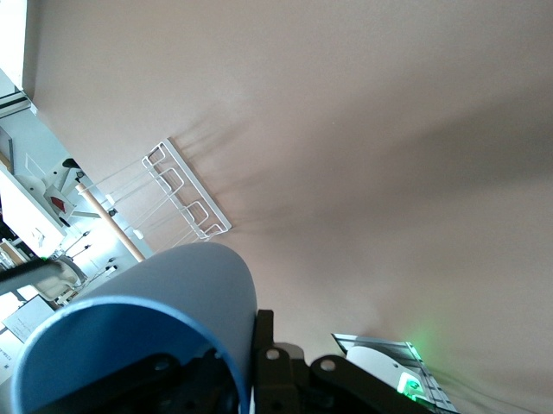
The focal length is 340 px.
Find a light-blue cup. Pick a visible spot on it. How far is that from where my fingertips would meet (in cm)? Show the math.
Where the fingertips would meet: pixel (256, 329), depth ≈ 16.4 cm
Light-blue cup: pixel (185, 302), depth ≈ 10.4 cm
Ahead = object depth - fingertip depth = 10.4 - 16.4 = -6.0 cm
Right of the fingertips ≈ -1.8 cm
Down from the fingertips ≈ -3.0 cm
Total distance = √(ahead² + right² + down²) = √((-6.0)² + (-1.8)² + (-3.0)²) = 6.9 cm
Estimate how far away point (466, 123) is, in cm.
33.8
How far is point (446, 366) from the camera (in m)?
0.583
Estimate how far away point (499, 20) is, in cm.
27.7
